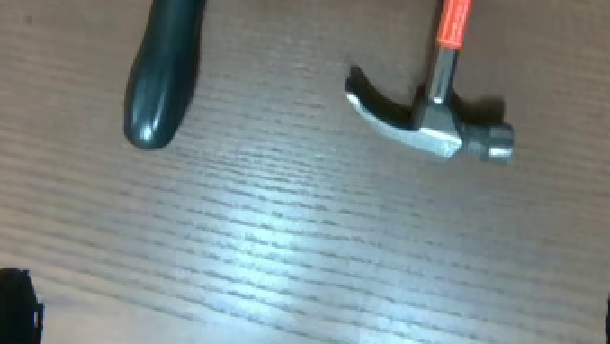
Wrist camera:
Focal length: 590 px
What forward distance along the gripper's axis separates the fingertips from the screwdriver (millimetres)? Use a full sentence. The approach-axis offset between the TCP and the screwdriver is 127mm.
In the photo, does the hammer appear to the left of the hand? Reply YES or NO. NO
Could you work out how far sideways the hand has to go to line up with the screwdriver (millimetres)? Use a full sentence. In the left-right direction, the screwdriver is displaced from the claw by 59mm left.
